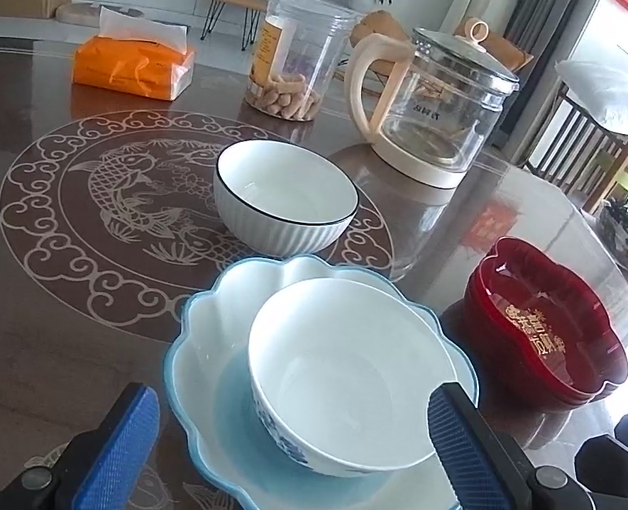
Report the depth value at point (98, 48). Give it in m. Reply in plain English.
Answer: The camera is separated from point (98, 48) by 0.446 metres.
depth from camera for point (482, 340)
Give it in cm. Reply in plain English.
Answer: The z-distance from the camera to point (482, 340) is 31.8 centimetres.
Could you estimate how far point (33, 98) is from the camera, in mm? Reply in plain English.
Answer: The z-distance from the camera to point (33, 98) is 415 millimetres.
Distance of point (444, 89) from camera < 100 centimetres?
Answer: yes
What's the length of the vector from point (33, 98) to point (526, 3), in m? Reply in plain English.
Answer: The 3D distance between point (33, 98) and point (526, 3) comes to 2.781 metres.
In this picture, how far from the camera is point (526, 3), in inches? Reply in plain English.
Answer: The distance from the camera to point (526, 3) is 85.3 inches.
